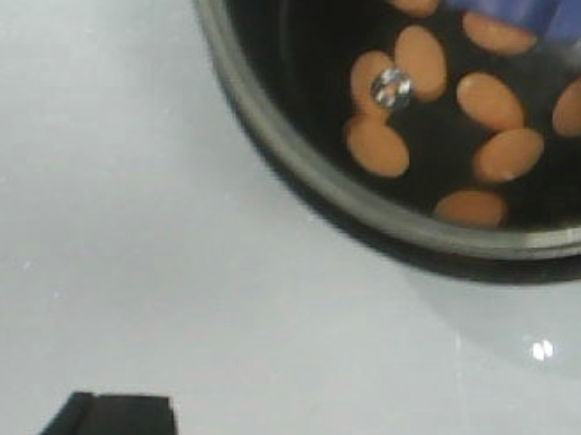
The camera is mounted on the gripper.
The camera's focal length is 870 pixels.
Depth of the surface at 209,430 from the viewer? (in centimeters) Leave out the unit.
33
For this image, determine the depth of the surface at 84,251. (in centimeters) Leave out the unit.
33
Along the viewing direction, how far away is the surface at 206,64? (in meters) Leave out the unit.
0.33
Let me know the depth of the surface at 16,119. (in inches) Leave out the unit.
13
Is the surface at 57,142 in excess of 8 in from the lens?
Yes.
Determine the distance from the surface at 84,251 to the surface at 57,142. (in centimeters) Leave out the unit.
4
